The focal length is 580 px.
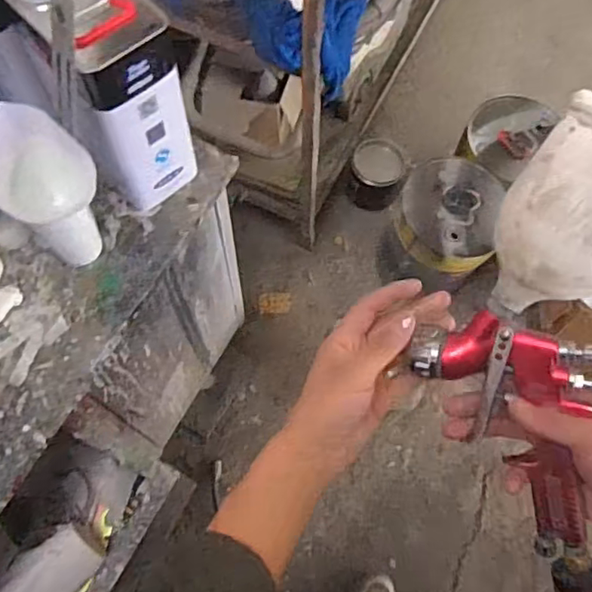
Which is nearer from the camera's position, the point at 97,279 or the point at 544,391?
the point at 544,391

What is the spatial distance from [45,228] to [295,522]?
18.14 inches

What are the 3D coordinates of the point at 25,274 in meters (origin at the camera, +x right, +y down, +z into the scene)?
(-0.351, -0.029, 0.750)

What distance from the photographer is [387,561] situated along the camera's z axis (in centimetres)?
143.1

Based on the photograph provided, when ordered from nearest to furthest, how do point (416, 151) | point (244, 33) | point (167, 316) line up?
point (167, 316)
point (244, 33)
point (416, 151)

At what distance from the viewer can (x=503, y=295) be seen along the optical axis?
1.317 ft

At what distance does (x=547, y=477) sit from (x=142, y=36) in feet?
1.755

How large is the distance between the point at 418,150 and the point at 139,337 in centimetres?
126.9

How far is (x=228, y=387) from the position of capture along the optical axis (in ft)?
5.115

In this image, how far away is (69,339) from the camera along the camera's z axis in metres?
0.712

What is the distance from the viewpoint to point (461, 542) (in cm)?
142.8

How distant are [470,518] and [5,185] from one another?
50.55 inches

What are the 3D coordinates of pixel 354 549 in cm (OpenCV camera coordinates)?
(14.1, 61.2, 143.4)

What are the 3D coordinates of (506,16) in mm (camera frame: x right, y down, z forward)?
(756, -1010, 2054)

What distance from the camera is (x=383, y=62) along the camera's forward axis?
5.587 ft

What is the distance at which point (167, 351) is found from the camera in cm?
99.8

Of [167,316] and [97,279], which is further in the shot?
[167,316]

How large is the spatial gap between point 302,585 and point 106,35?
127.4 cm

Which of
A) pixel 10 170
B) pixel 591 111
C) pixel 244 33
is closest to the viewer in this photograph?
pixel 591 111

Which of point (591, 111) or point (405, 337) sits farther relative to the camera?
point (405, 337)

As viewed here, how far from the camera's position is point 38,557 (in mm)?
773

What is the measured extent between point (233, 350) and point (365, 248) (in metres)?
0.487

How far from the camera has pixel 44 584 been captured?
76.6 centimetres
